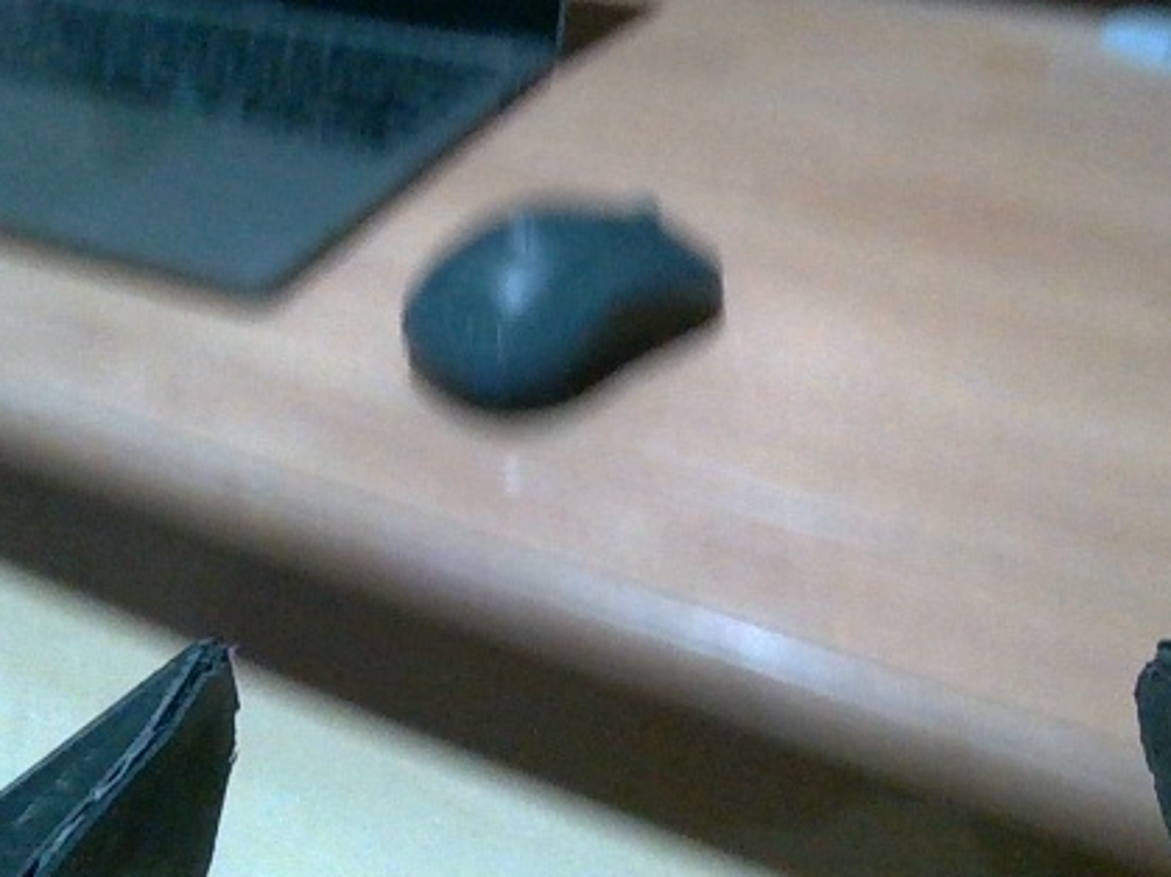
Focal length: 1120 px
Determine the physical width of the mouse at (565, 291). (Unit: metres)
About 0.051m

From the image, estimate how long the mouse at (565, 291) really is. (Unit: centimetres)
About 8.0cm

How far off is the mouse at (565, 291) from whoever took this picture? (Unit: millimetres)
About 289mm

